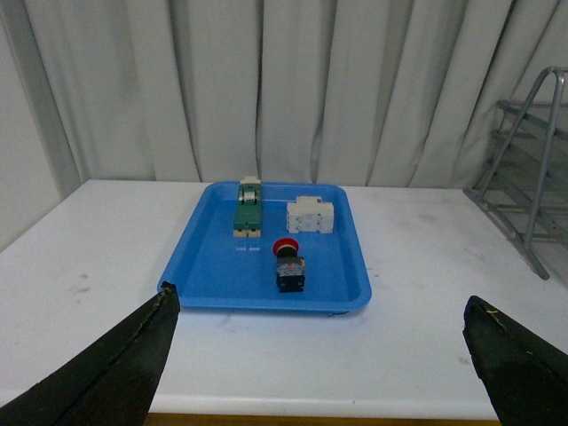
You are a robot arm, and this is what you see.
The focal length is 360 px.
> remaining TCP advance to the blue tray @ (219, 270), in m?
0.325m
> With respect to the gripper, is the blue tray @ (219, 270) located on the left or on the right?
left
